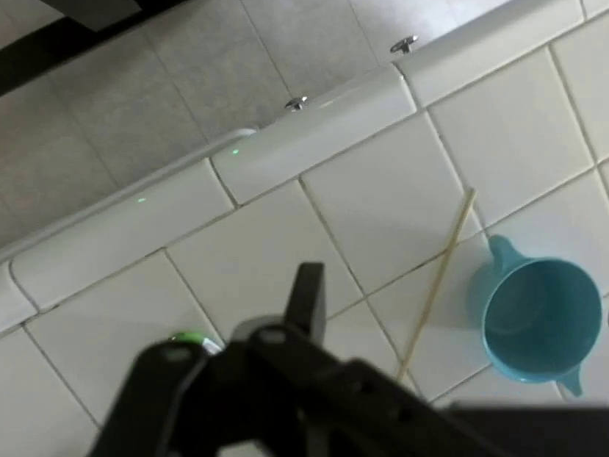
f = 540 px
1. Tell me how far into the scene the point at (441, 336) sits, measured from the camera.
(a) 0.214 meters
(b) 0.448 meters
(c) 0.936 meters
b
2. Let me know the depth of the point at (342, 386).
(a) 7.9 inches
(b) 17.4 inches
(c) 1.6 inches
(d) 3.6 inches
d
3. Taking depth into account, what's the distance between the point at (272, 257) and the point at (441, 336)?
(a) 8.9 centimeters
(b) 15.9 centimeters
b
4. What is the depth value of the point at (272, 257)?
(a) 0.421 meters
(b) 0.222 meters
a
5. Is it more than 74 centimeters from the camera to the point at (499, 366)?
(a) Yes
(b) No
b
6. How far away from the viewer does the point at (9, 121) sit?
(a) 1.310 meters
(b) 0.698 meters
a
